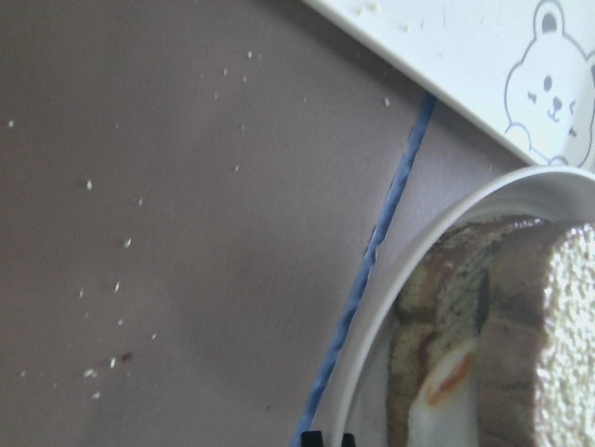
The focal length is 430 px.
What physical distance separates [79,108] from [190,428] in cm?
15.9

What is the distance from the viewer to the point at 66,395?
19.0 centimetres

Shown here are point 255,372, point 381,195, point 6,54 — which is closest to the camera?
point 6,54

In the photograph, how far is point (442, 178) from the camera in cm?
27.2

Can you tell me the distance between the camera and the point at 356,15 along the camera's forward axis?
0.759 feet

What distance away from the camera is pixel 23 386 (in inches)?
7.17

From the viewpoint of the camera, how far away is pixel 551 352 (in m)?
0.131

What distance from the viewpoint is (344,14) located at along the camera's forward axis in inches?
8.98

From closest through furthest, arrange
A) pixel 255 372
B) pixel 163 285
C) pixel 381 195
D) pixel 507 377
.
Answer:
pixel 507 377 → pixel 163 285 → pixel 255 372 → pixel 381 195

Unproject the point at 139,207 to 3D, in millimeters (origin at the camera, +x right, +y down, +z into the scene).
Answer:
(-71, -9, 195)

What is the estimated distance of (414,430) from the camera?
149 mm

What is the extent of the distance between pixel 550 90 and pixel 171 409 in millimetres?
320

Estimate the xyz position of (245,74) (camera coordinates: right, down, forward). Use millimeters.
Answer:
(-25, -74, 211)

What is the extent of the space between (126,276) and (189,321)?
0.123 feet

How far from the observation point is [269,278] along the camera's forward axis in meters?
0.227

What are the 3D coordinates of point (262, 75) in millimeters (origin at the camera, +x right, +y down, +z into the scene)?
(-17, -74, 214)

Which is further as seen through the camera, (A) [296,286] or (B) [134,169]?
(A) [296,286]

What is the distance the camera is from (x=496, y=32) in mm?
279

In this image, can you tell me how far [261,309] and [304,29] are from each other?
0.146 m

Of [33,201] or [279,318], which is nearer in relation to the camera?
[33,201]

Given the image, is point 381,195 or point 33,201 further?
point 381,195

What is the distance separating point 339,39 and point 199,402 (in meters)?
0.202

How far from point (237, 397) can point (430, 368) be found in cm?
11.6
